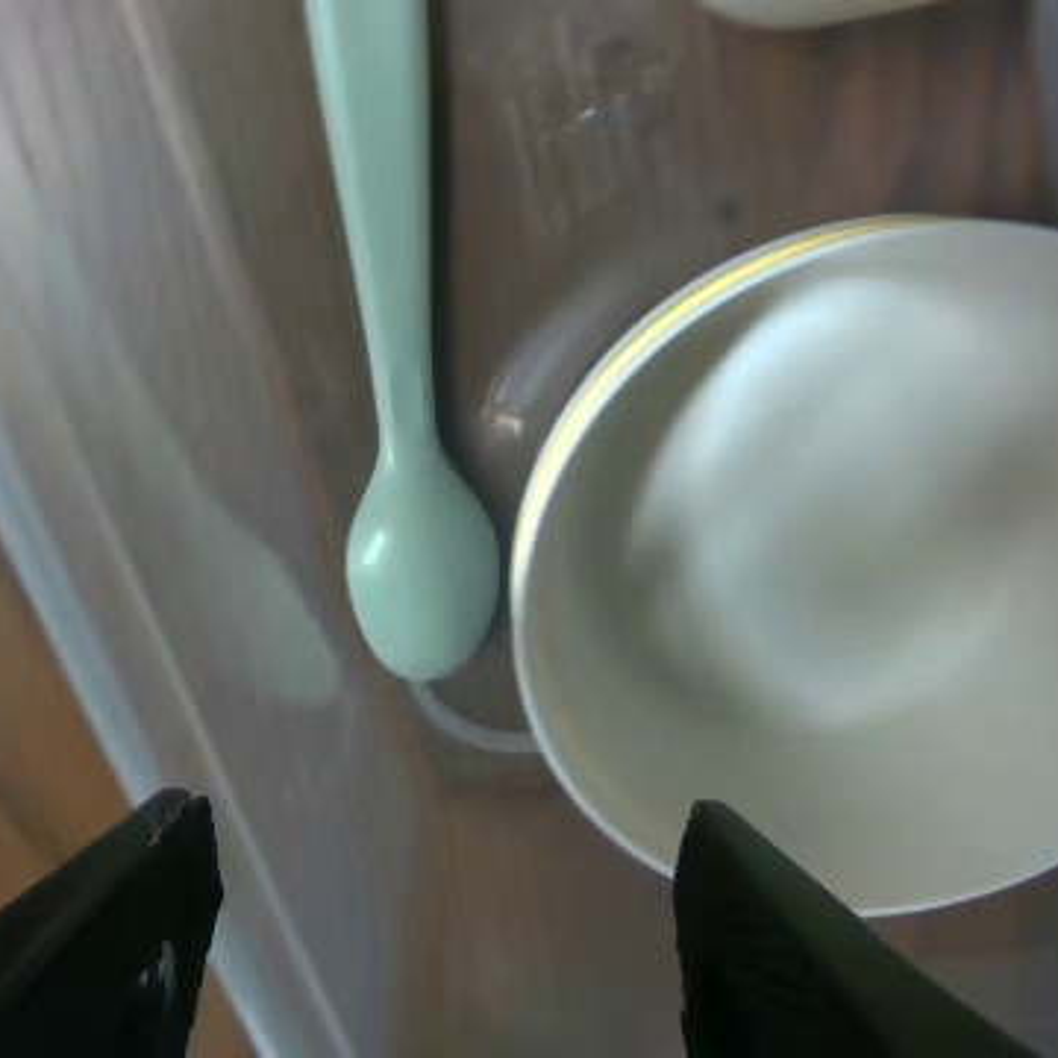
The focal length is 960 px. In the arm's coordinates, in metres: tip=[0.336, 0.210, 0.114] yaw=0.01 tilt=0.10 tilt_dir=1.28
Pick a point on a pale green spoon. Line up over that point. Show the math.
Pale green spoon: pixel (421, 542)
Spot straight below the gripper: (421, 514)
Error right in the picture ≈ 0.000 m
Error up in the picture ≈ -0.006 m
Picture right, in the arm's axes = (cos(yaw), sin(yaw)) = (cos(0.01), sin(0.01)) = (1.000, 0.010)
Picture up, in the arm's axes = (-sin(yaw), cos(yaw)) = (-0.010, 1.000)
Move = error right × picture right + error up × picture up = 0.000 × (1.000, 0.010) + (-0.006) × (-0.010, 1.000) = (0.000, -0.006) m
Goal = tip + move = (0.336, 0.210) + (0.000, -0.006) = (0.336, 0.204) m
Distance to move = √(0.000² + (-0.006)²) = 0.006 m
Lined up before moving (within 0.02 m)? 0.006 < 0.02, so yes
